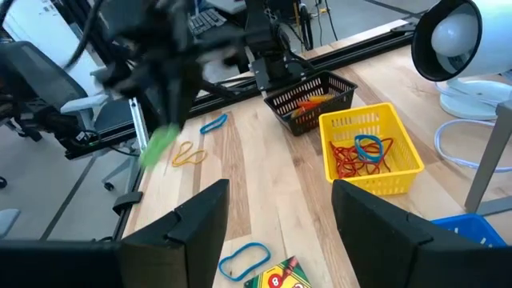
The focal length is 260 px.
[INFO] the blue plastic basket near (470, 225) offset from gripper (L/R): right by 20 cm
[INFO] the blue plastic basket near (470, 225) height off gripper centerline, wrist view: down by 10 cm
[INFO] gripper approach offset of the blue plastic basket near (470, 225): 11 cm
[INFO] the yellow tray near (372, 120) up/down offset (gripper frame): down by 6 cm
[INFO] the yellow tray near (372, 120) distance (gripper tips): 37 cm
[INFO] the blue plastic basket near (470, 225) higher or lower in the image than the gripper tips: lower
